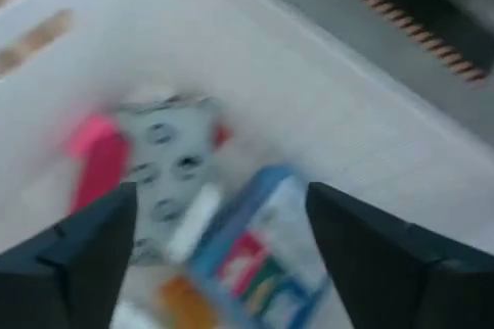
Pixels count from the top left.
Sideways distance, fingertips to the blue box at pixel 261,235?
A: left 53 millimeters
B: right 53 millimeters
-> B: right 53 millimeters
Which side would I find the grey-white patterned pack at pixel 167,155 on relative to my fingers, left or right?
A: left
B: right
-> A: left
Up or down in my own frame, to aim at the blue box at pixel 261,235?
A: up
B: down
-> B: down
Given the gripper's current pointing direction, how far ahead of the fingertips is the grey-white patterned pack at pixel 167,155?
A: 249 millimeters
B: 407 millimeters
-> A: 249 millimeters
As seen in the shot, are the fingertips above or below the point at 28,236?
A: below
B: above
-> B: above
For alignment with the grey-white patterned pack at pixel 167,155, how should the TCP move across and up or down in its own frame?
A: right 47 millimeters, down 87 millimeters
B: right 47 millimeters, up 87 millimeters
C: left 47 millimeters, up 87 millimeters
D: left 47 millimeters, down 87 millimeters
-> D: left 47 millimeters, down 87 millimeters
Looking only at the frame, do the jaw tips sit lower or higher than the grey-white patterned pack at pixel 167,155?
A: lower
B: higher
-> A: lower
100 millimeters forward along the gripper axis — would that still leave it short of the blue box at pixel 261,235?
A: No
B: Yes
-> B: Yes
